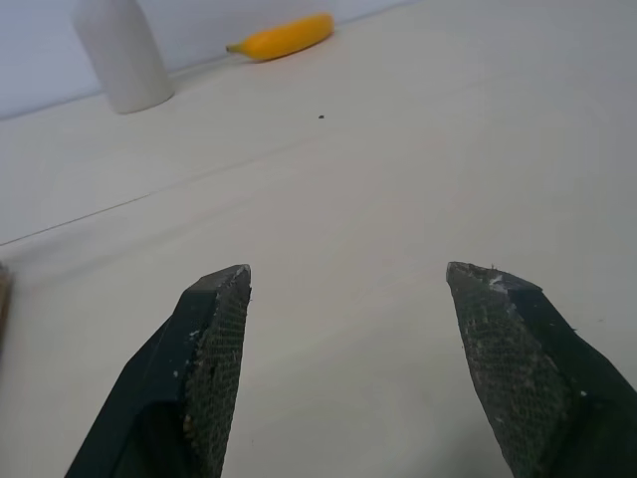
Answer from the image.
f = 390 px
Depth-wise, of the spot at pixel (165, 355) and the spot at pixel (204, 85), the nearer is the spot at pixel (165, 355).
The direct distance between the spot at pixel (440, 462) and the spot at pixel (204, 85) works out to 20.7 inches.
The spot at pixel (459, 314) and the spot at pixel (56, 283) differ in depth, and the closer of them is the spot at pixel (459, 314).
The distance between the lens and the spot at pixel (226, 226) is 9.2 inches.
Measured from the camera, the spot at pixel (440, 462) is 3.5 inches away.
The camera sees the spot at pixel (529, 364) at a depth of 2.6 inches.
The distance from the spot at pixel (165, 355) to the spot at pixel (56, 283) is 8.1 inches.
